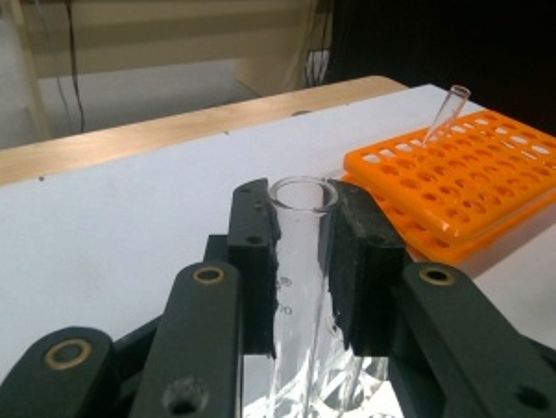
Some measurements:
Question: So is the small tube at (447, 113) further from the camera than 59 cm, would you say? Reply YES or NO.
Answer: NO.

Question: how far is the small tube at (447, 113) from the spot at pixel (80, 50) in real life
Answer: 141.9 cm.

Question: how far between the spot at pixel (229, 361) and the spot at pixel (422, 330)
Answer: 3.2 cm.

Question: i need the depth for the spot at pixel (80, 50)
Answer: 137.4 cm.

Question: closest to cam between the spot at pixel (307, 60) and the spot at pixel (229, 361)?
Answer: The spot at pixel (229, 361).

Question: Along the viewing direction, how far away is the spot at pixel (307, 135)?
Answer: 48.3 cm.

